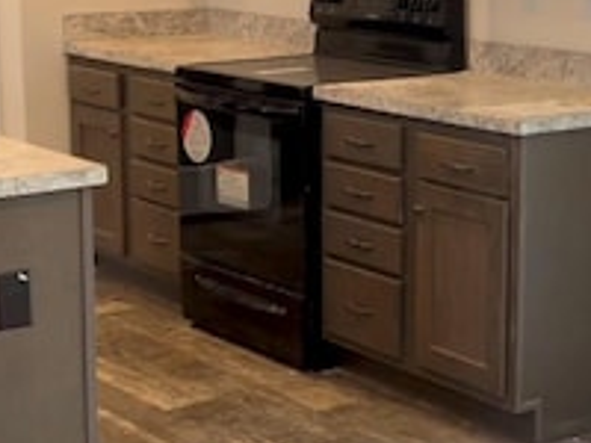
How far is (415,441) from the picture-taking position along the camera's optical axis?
14.3 feet

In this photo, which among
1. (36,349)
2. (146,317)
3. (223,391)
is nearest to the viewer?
(36,349)

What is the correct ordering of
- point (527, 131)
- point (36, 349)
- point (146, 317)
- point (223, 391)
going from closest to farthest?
1. point (36, 349)
2. point (527, 131)
3. point (223, 391)
4. point (146, 317)

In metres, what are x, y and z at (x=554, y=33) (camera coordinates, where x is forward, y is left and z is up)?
(4.81, -0.78, 0.57)

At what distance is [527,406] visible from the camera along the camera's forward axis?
14.0 ft

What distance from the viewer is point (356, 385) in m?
4.86

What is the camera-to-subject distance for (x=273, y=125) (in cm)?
494

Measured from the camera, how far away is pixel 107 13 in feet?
21.0

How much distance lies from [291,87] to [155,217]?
113 centimetres

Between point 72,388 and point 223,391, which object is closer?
point 72,388

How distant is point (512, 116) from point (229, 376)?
1.37 metres

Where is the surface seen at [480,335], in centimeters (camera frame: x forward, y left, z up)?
(431, -50, -31)

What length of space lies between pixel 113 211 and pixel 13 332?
276cm

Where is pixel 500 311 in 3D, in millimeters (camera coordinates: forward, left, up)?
(4233, -543, -238)

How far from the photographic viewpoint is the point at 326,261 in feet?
16.0

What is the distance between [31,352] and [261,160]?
5.87 feet

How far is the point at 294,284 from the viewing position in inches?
196

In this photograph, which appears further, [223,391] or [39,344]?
[223,391]

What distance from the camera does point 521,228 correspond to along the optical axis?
4.16 metres

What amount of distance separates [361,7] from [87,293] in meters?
2.36

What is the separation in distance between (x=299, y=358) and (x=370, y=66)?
1033 millimetres

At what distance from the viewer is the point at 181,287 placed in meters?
5.70

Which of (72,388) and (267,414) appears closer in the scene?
(72,388)
